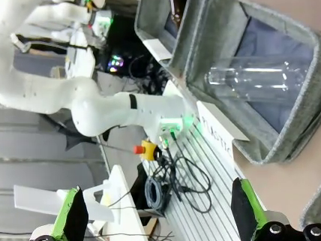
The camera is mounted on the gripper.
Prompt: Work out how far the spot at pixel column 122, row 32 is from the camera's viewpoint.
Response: 190.1 cm

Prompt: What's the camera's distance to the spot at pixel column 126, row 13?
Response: 189.3 cm

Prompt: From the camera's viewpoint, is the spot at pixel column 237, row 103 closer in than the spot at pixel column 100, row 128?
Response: Yes

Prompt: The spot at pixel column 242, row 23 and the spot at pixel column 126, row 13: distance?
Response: 153.0 cm

